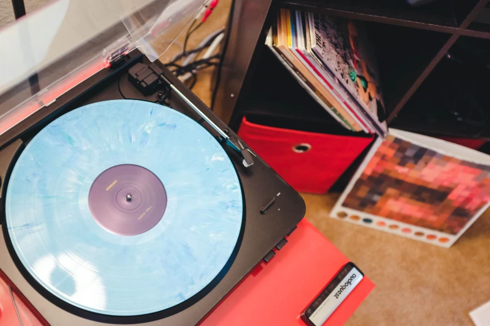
Operator: Edge to edge, how wide is the vinyl record?
Robot: 300 millimeters
Operator: Taking depth into account, what's the distance between the vinyl record seen at (124,208) and the red storage bin seen at (303,154)?
Robot: 472 millimeters
Operator: the red storage bin seen at (303,154) vs the vinyl record, which is further away
Robot: the red storage bin
